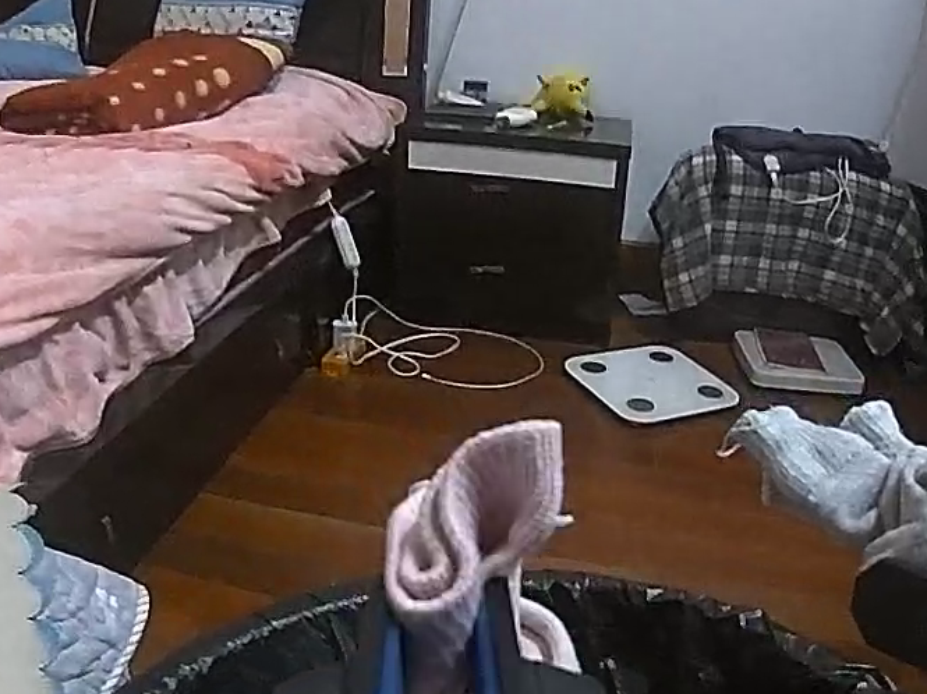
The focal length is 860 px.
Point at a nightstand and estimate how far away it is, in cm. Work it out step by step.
Location: (512, 216)
Edges: (397, 209), (620, 231)
Apparent size = √((620 - 397)² + (231 - 209)²) = 224 px
True size ≈ 50.1 cm
Distance from the camera = focal length · true size / apparent size = 860 · 50.1 / 224 = 192.3 cm
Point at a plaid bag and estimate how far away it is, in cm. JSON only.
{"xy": [837, 241], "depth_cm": 180.0}
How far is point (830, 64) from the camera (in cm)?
187.0
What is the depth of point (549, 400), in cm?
170.3
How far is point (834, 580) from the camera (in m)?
1.201
